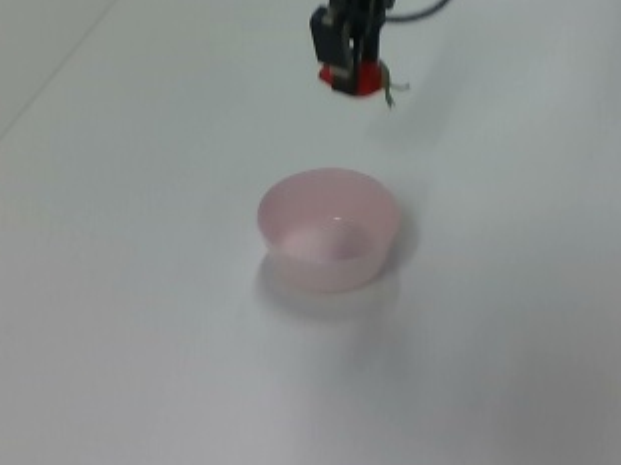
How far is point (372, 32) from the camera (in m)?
1.021
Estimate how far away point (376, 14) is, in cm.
100.5
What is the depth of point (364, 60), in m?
1.043
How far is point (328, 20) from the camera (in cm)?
92.4
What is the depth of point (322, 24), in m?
0.926
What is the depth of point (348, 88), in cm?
100.2
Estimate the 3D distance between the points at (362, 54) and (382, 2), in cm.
6.6
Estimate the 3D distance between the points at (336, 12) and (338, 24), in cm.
1.3
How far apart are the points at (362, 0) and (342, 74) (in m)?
0.069
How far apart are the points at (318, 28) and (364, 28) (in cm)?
4.9
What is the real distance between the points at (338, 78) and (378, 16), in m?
0.063
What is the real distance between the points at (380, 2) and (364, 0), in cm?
4.2
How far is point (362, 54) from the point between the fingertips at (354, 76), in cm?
2.3
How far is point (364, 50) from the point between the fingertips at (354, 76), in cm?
2.5
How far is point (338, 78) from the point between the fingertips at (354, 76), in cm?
3.9
